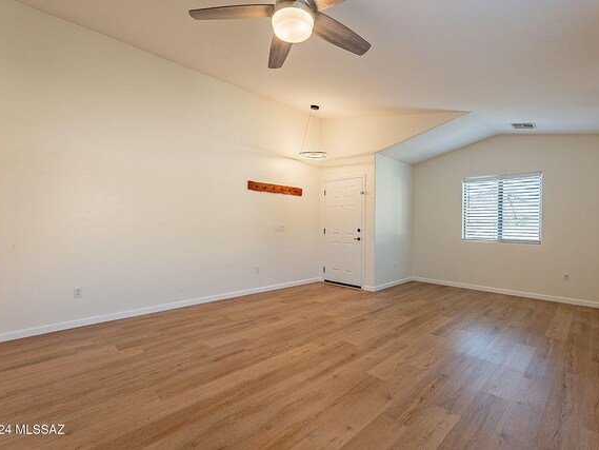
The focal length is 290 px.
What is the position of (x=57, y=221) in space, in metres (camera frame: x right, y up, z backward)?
(-2.73, 0.04, -3.43)

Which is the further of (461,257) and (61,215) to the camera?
(461,257)

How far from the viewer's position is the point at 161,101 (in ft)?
13.7

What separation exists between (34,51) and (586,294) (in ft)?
27.0

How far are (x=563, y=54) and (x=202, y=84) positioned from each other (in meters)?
4.34

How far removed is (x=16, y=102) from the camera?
3.20 metres

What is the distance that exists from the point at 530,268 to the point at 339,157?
4.06 metres

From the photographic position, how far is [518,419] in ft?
6.12

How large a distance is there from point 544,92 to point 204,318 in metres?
4.83

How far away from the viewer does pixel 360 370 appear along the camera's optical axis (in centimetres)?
252

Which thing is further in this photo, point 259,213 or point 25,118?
point 259,213

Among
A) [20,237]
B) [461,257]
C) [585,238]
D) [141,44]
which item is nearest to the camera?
[20,237]

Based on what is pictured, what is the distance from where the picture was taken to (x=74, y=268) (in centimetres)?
353

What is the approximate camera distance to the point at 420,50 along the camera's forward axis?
2799mm

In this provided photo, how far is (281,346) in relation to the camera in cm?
302

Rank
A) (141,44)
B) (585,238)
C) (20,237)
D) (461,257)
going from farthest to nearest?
(461,257), (585,238), (141,44), (20,237)

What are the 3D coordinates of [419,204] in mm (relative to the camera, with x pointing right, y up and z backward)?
(2767, 459, -6650)

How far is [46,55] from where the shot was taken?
3357 millimetres

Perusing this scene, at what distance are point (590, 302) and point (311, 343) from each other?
4.80 metres

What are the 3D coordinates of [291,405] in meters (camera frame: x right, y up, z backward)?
(-0.05, -1.25, -2.04)

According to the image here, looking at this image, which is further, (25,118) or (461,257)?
(461,257)

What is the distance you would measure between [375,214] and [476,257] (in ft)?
7.45

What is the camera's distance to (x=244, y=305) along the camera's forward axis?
14.8ft
